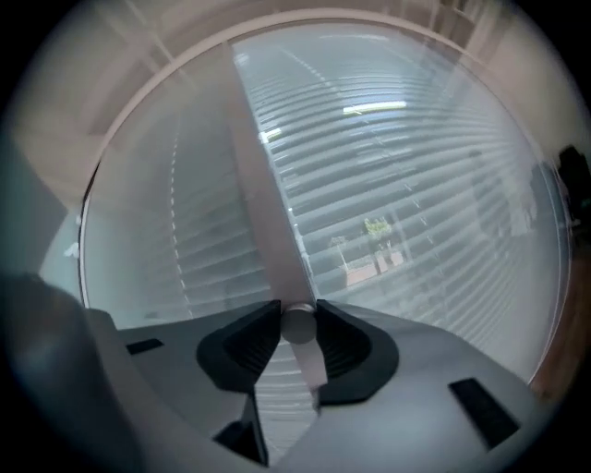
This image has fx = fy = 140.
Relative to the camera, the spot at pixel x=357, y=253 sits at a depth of 0.133 m.
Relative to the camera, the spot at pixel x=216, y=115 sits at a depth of 0.189 m.
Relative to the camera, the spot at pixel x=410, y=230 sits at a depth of 0.127 m.
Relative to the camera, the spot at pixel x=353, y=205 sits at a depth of 0.139 m.
